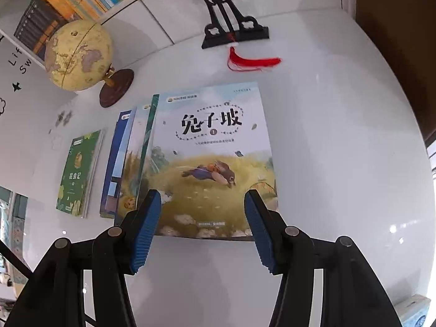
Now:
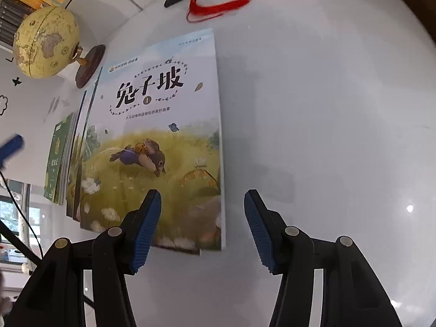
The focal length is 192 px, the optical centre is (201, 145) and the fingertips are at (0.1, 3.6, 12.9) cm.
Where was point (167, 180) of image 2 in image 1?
[237, 190]
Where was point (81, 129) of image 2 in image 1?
[136, 147]
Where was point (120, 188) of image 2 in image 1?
[195, 198]
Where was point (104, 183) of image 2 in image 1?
[176, 194]
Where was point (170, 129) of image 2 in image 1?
[236, 155]
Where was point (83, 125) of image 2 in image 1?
[139, 144]
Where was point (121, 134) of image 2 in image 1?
[192, 156]
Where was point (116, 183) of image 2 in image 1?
[191, 194]
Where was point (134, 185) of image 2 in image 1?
[209, 195]
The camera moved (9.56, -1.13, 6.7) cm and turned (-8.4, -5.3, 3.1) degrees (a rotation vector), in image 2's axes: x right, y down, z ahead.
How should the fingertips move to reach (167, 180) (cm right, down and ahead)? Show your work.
In image 1: (237, 190)
Lens distortion: small
With the camera's turn undone = (237, 190) rotated by (8.4, 5.3, -3.1) degrees = (256, 159)
Shift in x = 256 − 167 = 89 px
Pixels from centre = 256 − 201 = 55 px
Depth = (focal length × move right − pixels from centre × move ahead) ÷ shift = (192 × 9.56 − 55 × 6.7) ÷ 89 = (1835.52 − 368.5) ÷ 89 = 1467.02 ÷ 89 = 16.5 cm
Right of the camera = (x − centre x) × depth ÷ focal length = (167 − 201) × 16.5 ÷ 192 = -2.9 cm
Down from the camera = (y − centre y) × depth ÷ focal length = (180 − 145) × 16.5 ÷ 192 = 3.0 cm
Offset = (right, down, depth) − fingertips = (-2.9, 3.0, 16.5) − (0.1, 3.6, 12.9) = (-3.0, -0.6, 3.6) cm
Is that point where the fingertips would close? no
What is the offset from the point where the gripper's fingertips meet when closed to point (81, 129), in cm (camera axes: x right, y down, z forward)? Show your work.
In image 1: (136, 147)
Lens distortion: too large to triangulate
Estimated depth ≈ 24.6 cm
Right of the camera ≈ -17.9 cm
Down from the camera ≈ -2.4 cm
Offset = (right, down, depth) − fingertips = (-17.9, -2.4, 24.6) − (0.1, 3.6, 12.9) = (-18.0, -6.0, 11.7) cm
Is that point where the fingertips would close? no
